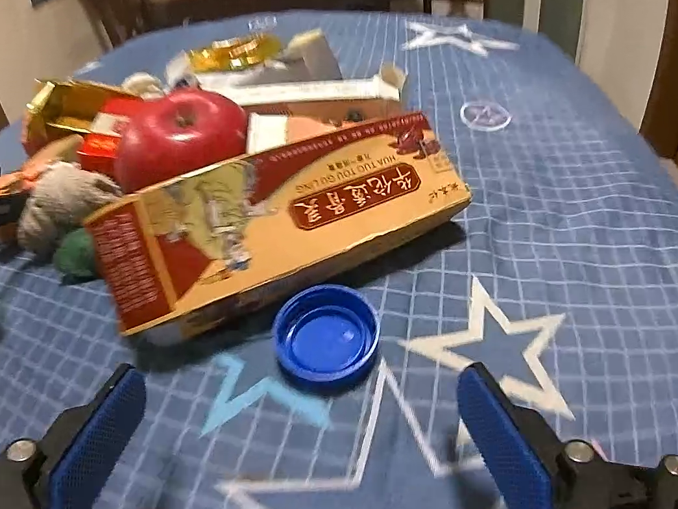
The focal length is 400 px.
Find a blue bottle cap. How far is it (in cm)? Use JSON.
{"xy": [326, 334], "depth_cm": 16.3}
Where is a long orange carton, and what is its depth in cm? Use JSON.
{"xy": [275, 234], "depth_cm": 16.2}
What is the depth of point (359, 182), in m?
0.174
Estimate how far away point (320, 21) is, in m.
0.536
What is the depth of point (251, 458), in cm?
13.3
